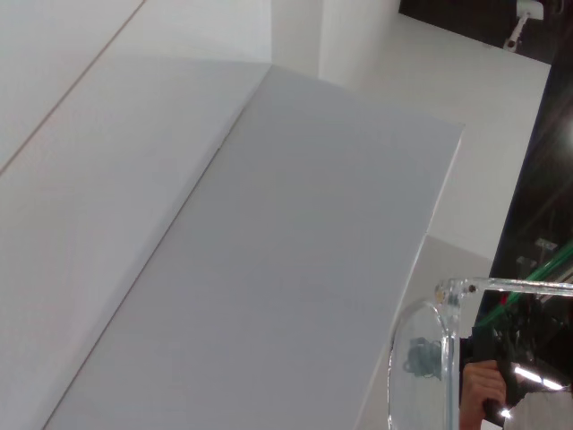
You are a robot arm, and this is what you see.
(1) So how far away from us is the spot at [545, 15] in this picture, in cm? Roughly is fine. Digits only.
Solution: 223
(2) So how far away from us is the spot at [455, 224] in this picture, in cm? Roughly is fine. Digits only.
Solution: 189
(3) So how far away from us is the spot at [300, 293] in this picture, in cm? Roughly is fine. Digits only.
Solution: 81
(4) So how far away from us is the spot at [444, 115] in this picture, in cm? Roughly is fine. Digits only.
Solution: 212
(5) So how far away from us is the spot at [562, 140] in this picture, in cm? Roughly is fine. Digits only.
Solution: 324
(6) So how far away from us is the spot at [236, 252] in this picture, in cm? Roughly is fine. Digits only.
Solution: 84
